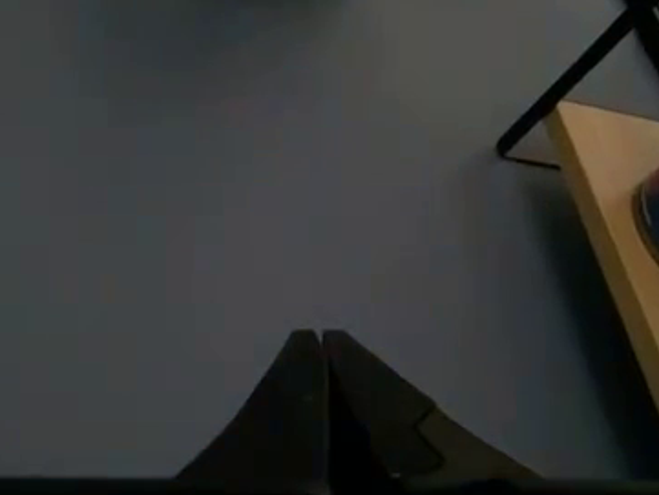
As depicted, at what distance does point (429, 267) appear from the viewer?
0.970 feet

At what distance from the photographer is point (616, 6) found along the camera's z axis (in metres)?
0.541

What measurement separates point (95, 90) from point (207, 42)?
0.073 meters

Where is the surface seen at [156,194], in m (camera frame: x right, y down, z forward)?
(-0.075, -0.023, 0.249)

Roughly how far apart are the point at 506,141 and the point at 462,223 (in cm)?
7.1

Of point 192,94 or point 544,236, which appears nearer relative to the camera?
point 192,94

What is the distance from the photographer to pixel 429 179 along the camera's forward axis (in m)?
0.329

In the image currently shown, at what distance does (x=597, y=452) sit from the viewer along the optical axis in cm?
28.2

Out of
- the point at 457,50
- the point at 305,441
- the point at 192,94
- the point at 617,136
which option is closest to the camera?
the point at 305,441

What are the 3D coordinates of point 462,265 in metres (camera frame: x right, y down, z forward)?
(0.065, 0.009, 0.306)

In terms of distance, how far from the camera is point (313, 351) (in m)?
0.095

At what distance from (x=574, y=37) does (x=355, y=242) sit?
308 mm

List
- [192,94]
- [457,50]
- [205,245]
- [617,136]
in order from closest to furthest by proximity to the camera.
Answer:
[205,245] → [192,94] → [617,136] → [457,50]

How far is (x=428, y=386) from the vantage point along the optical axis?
260 millimetres

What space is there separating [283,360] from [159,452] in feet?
0.428

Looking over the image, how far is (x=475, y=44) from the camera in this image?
418mm

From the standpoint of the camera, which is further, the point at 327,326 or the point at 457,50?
the point at 457,50

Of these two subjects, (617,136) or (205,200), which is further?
(617,136)

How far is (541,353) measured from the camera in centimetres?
29.8

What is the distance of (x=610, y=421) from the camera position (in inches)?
11.62

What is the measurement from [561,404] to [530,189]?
13.2cm

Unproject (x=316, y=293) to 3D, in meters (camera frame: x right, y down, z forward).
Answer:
(-0.006, 0.020, 0.259)

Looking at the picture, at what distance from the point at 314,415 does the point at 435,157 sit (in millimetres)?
284
